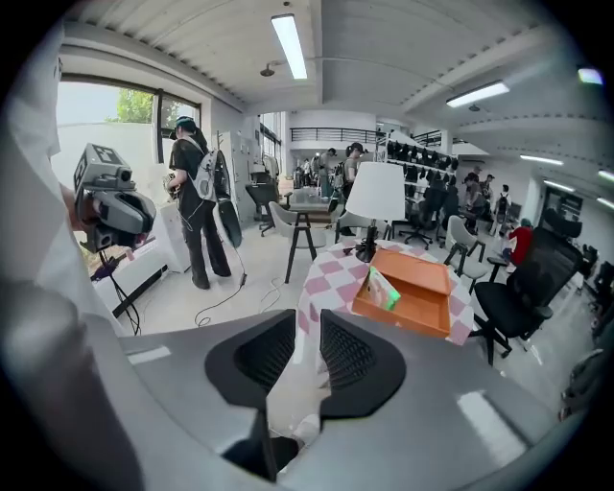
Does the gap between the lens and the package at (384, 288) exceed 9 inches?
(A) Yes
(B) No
A
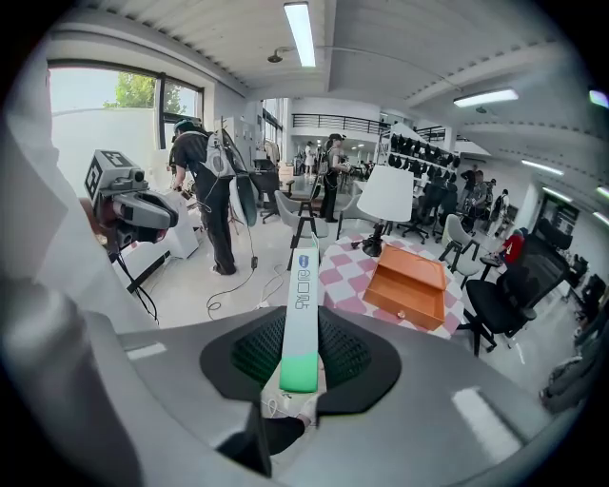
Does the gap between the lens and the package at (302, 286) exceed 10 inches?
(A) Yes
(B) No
B
